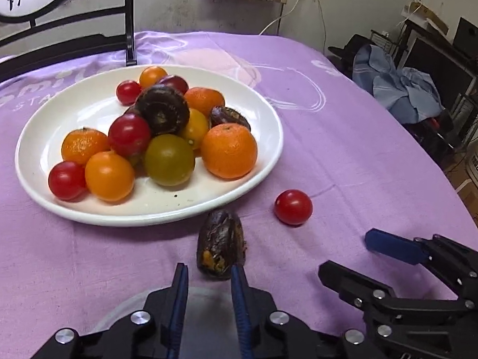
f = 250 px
Q1. Which way, left or right, should you tell someone standing in front of the camera and facing it to turn so the white plate at pixel (90, 103) is straight ahead?
A. left
B. right
A1. B

Q2. Suppose the white plate at pixel (90, 103) gets flicked horizontally so it leaves the picture as soon as possible. Does it go left or right?
A. left
B. right
A2. A

